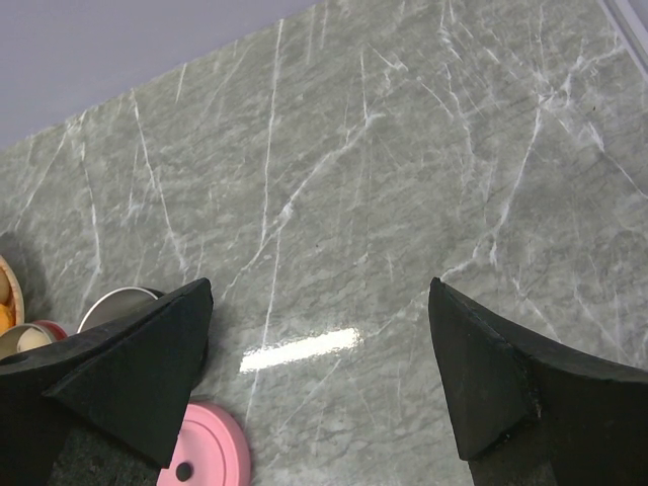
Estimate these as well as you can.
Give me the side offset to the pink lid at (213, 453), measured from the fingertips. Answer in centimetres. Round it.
11 cm to the left.
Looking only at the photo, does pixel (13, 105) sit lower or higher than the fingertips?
Higher.
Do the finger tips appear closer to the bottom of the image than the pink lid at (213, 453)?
No.
